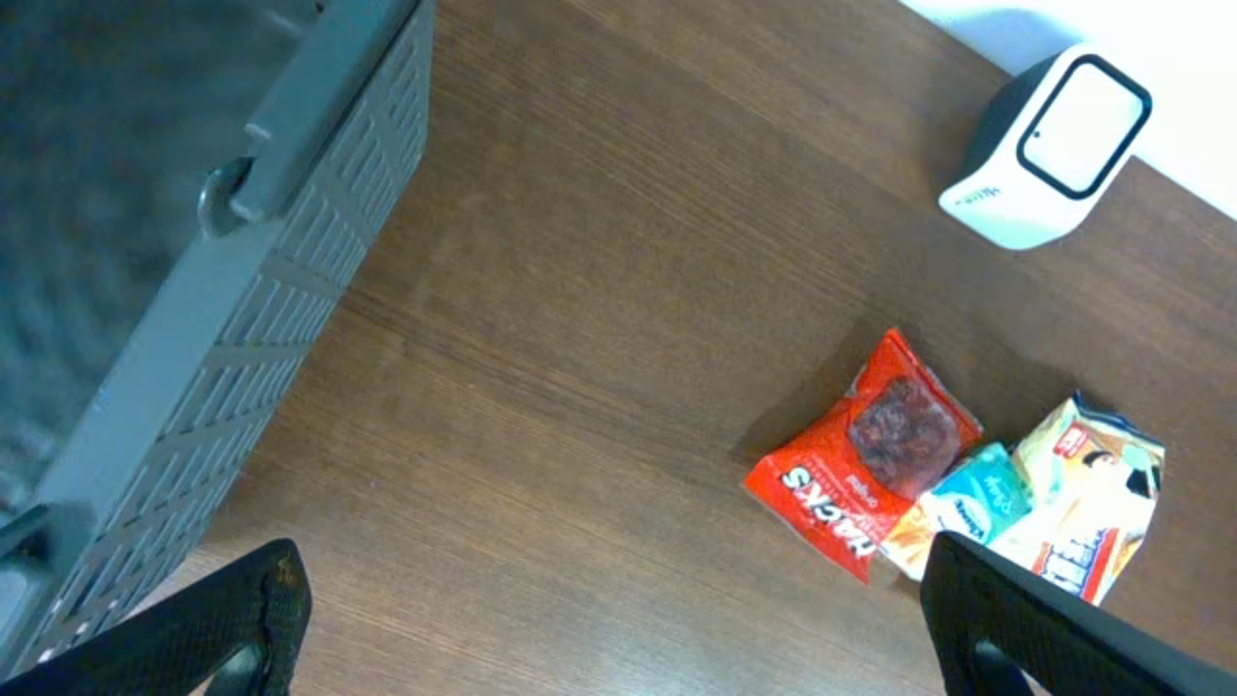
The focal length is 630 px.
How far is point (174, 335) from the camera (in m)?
0.151
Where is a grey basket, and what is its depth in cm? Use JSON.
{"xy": [277, 242], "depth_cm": 15.9}
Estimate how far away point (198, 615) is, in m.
0.071
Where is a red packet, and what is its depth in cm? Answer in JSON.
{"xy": [843, 480], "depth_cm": 44.6}
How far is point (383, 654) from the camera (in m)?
0.413
